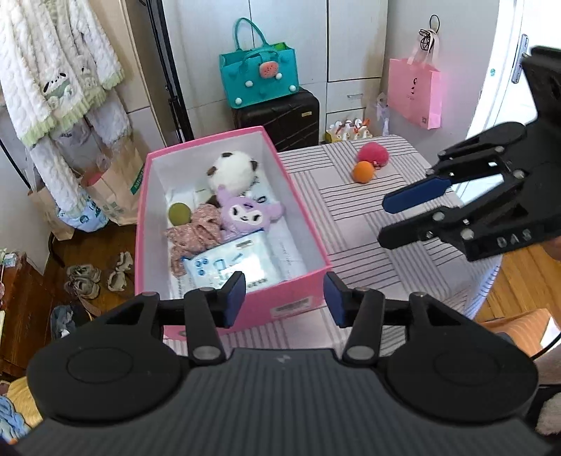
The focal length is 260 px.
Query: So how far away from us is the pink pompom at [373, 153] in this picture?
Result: 50.0cm.
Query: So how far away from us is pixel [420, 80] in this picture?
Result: 88.4cm.
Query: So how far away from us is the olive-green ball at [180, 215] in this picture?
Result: 40.9cm.
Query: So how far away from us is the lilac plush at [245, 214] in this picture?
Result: 38.3cm.
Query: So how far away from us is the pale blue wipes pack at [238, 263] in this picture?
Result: 34.8cm.
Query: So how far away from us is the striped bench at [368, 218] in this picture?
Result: 43.3cm.
